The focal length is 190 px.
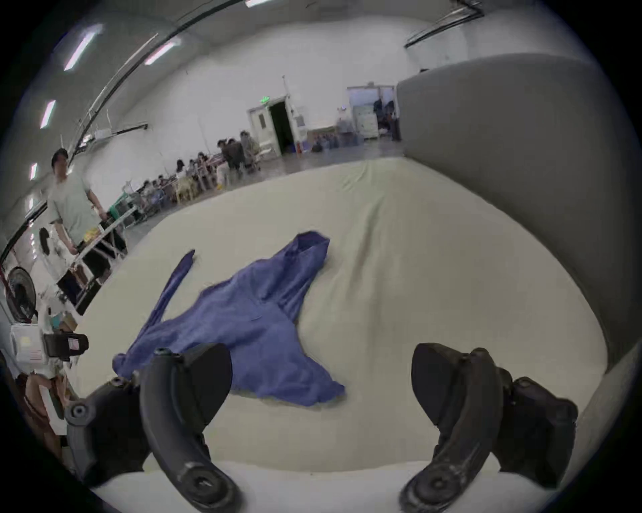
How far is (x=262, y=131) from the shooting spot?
5571 millimetres

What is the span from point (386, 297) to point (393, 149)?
5.161 meters

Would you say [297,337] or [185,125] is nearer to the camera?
[297,337]

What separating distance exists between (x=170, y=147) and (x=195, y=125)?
1.527 metres

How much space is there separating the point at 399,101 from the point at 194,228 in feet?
4.446

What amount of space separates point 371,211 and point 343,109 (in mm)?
6792

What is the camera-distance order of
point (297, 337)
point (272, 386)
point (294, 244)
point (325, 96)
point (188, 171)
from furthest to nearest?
point (325, 96) → point (188, 171) → point (294, 244) → point (297, 337) → point (272, 386)

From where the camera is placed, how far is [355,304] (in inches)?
12.10

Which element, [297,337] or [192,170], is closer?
[297,337]

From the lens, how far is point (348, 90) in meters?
4.796

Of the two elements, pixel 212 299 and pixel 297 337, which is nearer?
pixel 297 337

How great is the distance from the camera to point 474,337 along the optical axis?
0.667 ft

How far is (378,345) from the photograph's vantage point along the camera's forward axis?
0.797 ft

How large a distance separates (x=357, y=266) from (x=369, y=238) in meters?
0.099

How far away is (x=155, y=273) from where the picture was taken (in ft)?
1.794

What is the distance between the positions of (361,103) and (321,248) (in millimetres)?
7519

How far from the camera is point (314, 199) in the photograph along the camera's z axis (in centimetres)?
71.3

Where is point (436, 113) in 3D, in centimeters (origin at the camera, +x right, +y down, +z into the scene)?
(50.2, -62.0, 56.6)

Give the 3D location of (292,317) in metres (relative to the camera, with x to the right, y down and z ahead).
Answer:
(-0.047, 0.101, 0.304)

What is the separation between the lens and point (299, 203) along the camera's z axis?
70.4cm

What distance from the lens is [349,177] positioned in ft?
2.799

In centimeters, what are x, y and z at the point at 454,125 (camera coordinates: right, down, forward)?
(51.4, -50.3, 49.2)

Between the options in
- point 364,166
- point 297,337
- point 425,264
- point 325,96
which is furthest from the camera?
point 325,96
